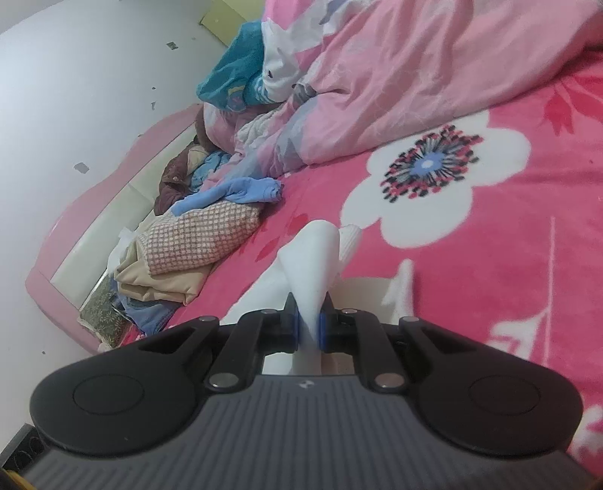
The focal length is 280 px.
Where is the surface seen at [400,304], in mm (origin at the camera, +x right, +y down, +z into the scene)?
(63, 48, 178)

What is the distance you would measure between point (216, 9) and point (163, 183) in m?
1.722

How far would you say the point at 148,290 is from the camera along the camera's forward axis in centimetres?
58.4

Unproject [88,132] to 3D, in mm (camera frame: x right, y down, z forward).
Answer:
(-1223, -567, 1144)

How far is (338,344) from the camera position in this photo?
3.50 inches

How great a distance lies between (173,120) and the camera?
1505mm

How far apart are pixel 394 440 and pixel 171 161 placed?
1.452m

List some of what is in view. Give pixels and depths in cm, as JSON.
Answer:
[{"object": "crumpled pink quilt", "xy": [396, 75], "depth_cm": 34.7}, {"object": "bedspread", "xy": [528, 225], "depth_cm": 14.9}, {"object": "pink headboard", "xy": [83, 210], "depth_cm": 105.2}]

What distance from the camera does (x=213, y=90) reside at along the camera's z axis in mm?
826

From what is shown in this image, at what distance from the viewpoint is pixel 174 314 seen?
1.962 ft

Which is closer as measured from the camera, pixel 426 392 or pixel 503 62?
pixel 426 392

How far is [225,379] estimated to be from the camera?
56 mm

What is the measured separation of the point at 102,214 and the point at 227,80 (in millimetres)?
886

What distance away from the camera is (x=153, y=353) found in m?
0.061

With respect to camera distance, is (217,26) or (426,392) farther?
(217,26)

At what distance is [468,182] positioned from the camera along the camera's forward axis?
228 millimetres

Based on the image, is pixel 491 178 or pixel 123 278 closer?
pixel 491 178

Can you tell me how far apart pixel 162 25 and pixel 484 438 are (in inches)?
103.70
